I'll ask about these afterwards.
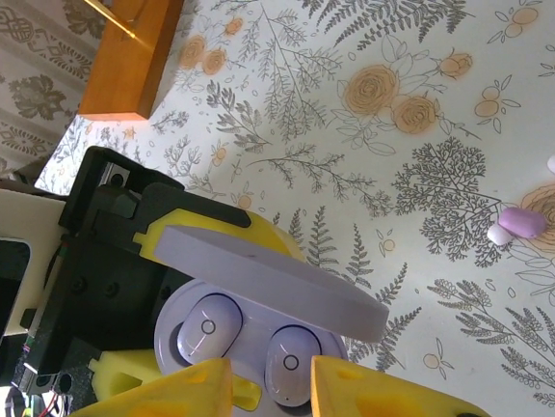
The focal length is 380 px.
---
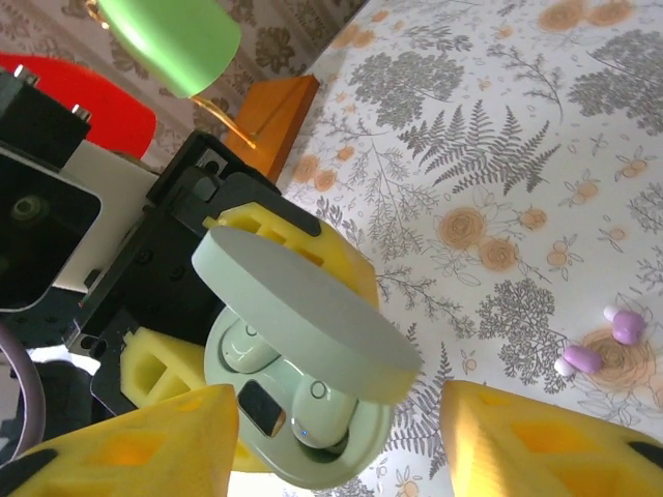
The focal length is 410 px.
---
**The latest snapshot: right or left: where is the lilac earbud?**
right

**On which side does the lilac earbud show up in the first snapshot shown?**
right

